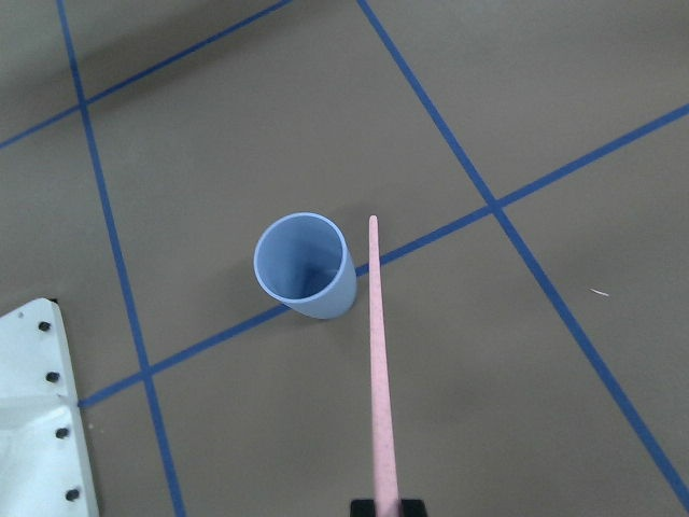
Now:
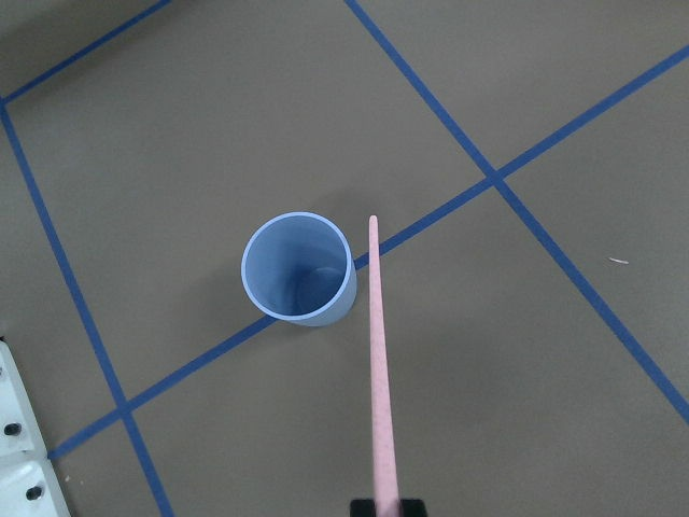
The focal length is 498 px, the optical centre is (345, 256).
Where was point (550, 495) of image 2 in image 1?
[507, 498]
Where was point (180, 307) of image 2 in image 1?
[205, 291]
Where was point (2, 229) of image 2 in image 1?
[69, 209]
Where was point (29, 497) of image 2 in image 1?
[58, 435]
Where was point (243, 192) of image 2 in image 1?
[273, 197]
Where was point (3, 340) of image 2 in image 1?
[56, 302]
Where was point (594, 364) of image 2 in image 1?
[564, 384]
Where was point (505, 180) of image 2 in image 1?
[504, 209]
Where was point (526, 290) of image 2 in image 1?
[511, 309]
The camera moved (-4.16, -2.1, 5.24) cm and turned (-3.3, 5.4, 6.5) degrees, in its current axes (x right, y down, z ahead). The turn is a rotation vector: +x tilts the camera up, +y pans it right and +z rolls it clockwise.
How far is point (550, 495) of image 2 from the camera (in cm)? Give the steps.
In image 1: (507, 498)
Lens distortion: small
Corrected for the turn = (507, 498) rotated by (3.3, -5.4, -6.5) degrees = (476, 441)
Parallax in x = 476 - 550 = -74 px
Pixels from centre = 476 - 345 = 131 px
Depth = (focal length * move right - pixels from centre * move ahead) / parallax = (498 * (-4.16) - 131 * 5.24) / (-74) = (-2071.68 - 686.44) / (-74) = -2758.12 / (-74) = 37.3 cm
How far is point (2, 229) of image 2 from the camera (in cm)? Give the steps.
In image 1: (69, 209)
Lens distortion: small
Corrected for the turn = (69, 209) rotated by (3.3, -5.4, -6.5) degrees = (-3, 213)
Parallax in y = 213 - 229 = -16 px
Pixels from centre = 213 - 256 = -43 px
Depth = (focal length * move down - pixels from centre * move ahead) / parallax = (498 * (-2.1) - (-43) * 5.24) / (-16) = (-1045.8 - (-225.32)) / (-16) = -820.48 / (-16) = 51.3 cm
